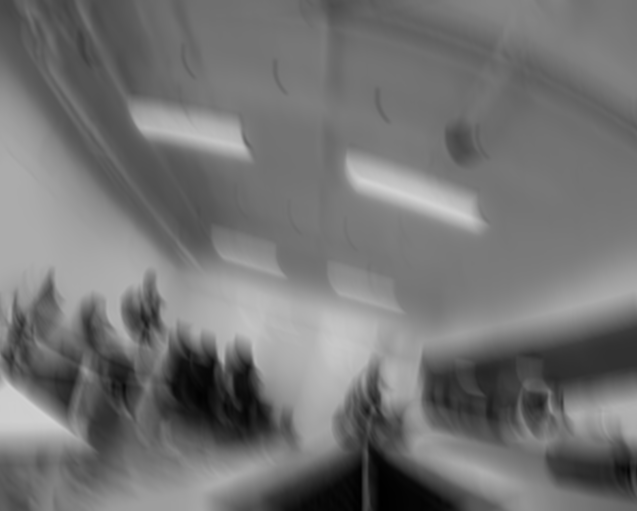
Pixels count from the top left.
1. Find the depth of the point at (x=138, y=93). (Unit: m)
Approximately 3.74 metres.
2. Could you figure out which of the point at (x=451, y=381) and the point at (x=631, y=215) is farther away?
It would be the point at (x=451, y=381).
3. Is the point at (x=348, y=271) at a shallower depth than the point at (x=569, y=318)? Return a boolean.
False
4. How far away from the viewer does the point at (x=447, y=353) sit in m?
Roughly 5.04 metres.
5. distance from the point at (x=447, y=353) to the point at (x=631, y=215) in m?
Approximately 3.69 metres.
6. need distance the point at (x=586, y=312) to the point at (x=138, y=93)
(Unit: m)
About 5.56 metres, straight-line.
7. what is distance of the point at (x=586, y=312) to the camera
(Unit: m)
2.33 metres from the camera.
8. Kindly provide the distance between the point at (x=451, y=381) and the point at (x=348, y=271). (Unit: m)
My estimate is 2.93 metres.
